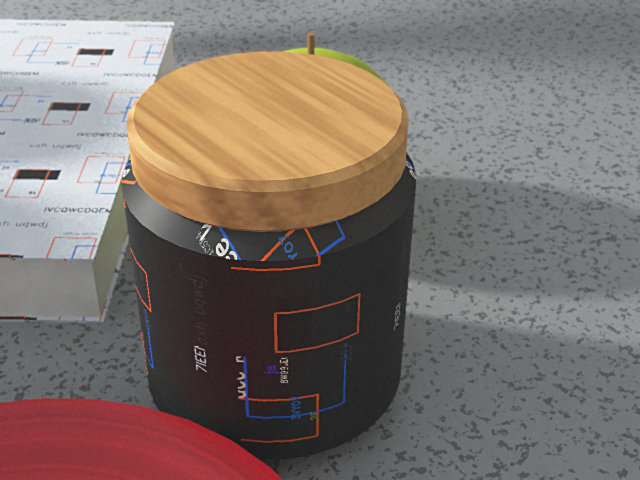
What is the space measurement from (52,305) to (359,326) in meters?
0.127

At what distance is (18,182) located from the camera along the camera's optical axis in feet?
1.161

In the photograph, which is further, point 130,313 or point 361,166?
point 130,313

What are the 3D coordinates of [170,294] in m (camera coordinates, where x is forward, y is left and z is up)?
(0.252, 0.039, -0.014)

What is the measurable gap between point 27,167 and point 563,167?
0.737ft

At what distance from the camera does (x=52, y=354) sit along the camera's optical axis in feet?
1.051

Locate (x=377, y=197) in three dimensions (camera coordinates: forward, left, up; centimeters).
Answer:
(24.3, -1.5, 1.1)

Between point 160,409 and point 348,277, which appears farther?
point 160,409

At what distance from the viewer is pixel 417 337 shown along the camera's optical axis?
329 mm

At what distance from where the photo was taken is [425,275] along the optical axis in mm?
357

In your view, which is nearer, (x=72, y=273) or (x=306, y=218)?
(x=306, y=218)

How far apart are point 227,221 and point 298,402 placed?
0.061 meters

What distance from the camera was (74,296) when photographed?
0.329 m

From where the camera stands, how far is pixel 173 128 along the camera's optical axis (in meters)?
0.246

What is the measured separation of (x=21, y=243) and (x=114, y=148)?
66 mm

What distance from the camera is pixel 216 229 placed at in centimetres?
23.7

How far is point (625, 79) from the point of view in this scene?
1.604ft
